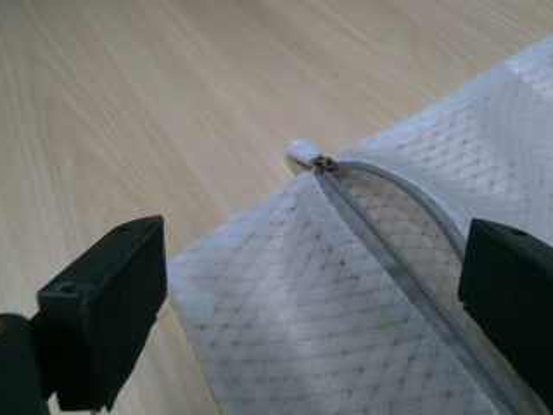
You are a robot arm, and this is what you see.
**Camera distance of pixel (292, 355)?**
Approximately 4.7 in.

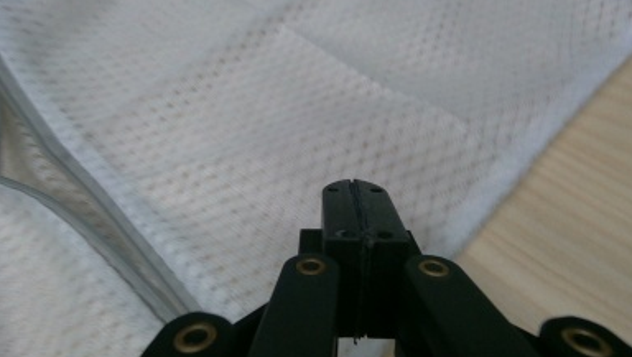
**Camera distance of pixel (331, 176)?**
Approximately 5.8 in.

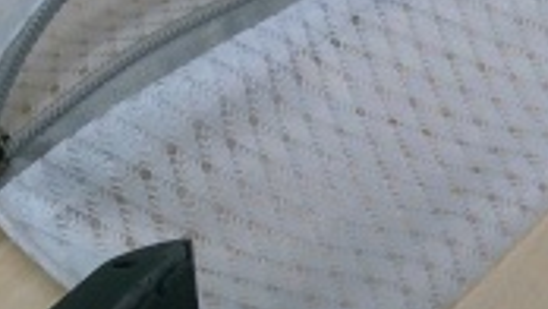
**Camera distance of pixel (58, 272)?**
Approximately 5.0 in.

